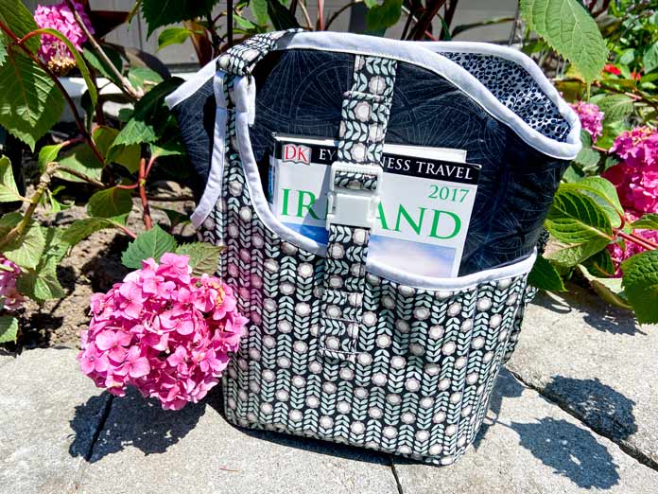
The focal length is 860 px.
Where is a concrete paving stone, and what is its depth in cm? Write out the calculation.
Pixel: (221, 456)
Edge pixels: (96, 445), (391, 473)
Apparent size = sqrt((391 - 96)^2 + (473 - 445)^2) = 296 px
Actual size ≈ 20.9 cm
Depth = focal length * actual size / apparent size = 860 * 20.9 / 296 = 60.7 cm
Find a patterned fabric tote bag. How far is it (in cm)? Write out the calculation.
Pixel: (334, 290)
Edge pixels: (372, 40), (375, 449)
Apparent size = sqrt((375 - 372)^2 + (449 - 40)^2) = 409 px
Actual size ≈ 25.8 cm
Depth = focal length * actual size / apparent size = 860 * 25.8 / 409 = 54.2 cm
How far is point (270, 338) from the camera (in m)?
0.58
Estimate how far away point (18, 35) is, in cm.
61.9
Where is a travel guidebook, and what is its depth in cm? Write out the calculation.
Pixel: (403, 204)
Edge pixels: (270, 174), (469, 221)
Apparent size = sqrt((469 - 270)^2 + (221 - 174)^2) = 204 px
Actual size ≈ 12.6 cm
Depth = focal length * actual size / apparent size = 860 * 12.6 / 204 = 53.1 cm
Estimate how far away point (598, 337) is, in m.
0.77
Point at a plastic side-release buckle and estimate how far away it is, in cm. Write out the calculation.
Pixel: (353, 198)
Edge pixels: (349, 225), (357, 165)
Apparent size = sqrt((357 - 349)^2 + (225 - 165)^2) = 61 px
Actual size ≈ 3.7 cm
Depth = focal length * actual size / apparent size = 860 * 3.7 / 61 = 52.2 cm
